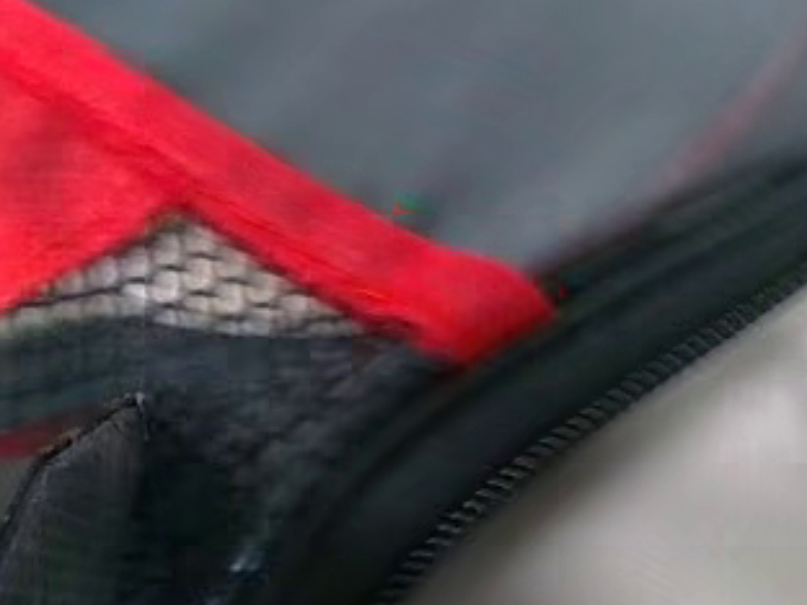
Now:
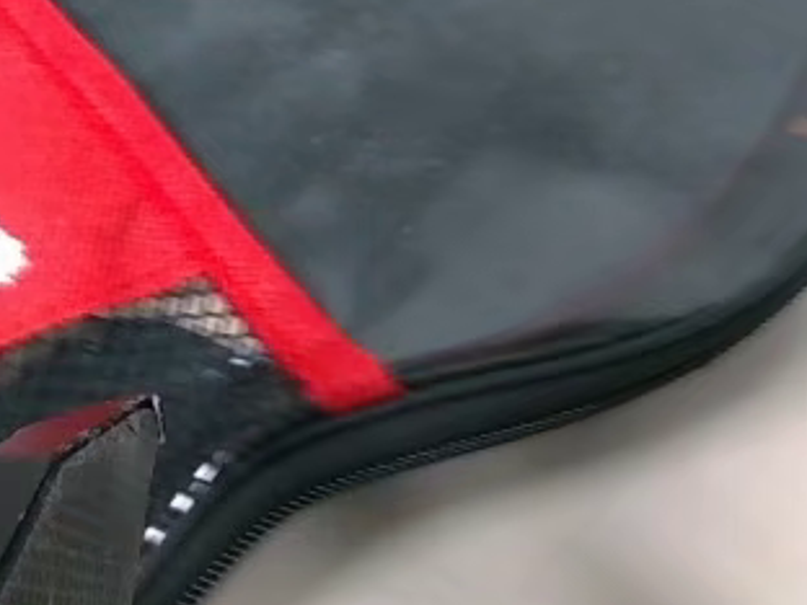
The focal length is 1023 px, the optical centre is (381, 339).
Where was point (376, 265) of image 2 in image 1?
moved
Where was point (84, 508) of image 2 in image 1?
on the gripper
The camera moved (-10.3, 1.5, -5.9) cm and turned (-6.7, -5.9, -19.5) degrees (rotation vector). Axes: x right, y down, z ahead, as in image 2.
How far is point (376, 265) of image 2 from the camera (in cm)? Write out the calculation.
Same point in image 1: it moved, so can't triangulate
Depth: about 17.3 cm
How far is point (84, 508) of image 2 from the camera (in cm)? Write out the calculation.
Same point in image 1: it moves with the camera, so can't triangulate
Depth: about 8.1 cm
